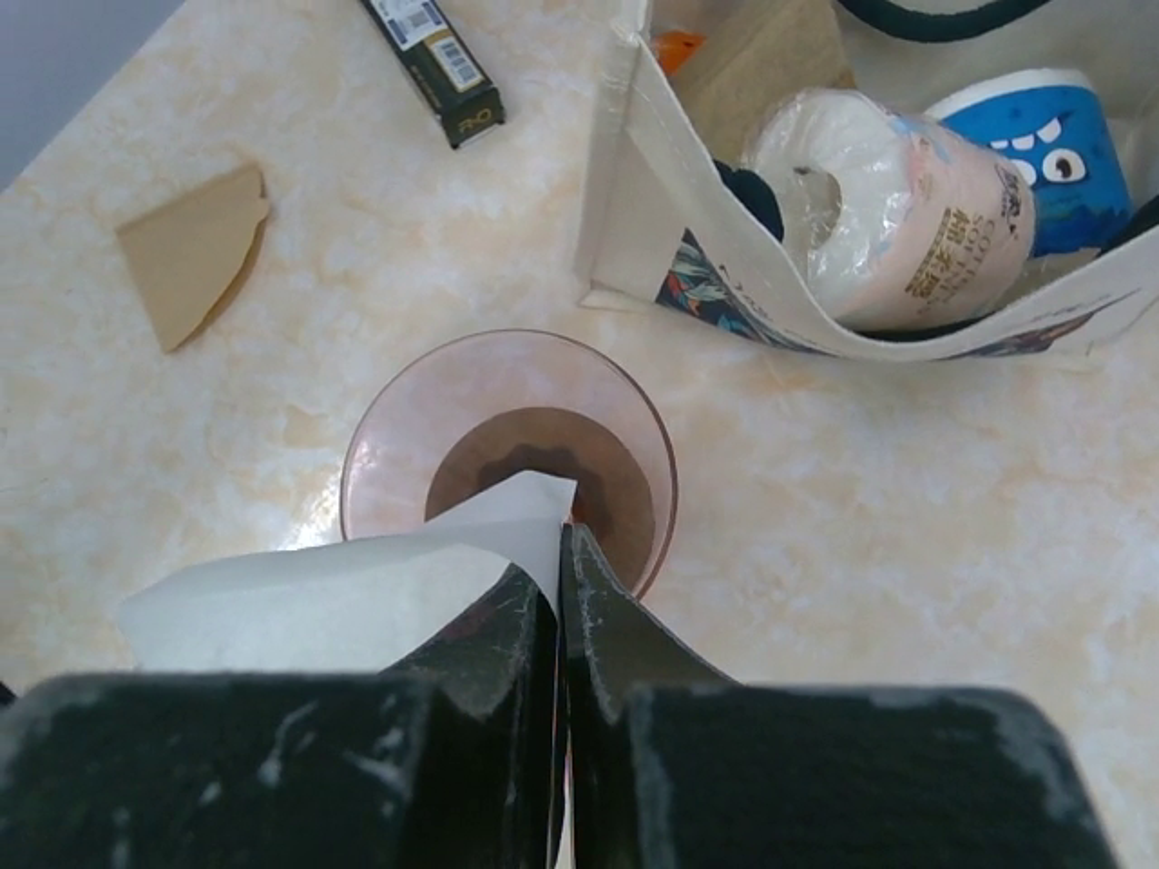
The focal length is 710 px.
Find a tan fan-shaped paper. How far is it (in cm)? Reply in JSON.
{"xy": [191, 252], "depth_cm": 51.3}
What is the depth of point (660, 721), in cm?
3.3
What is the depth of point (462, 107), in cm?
48.4
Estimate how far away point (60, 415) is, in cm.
49.4
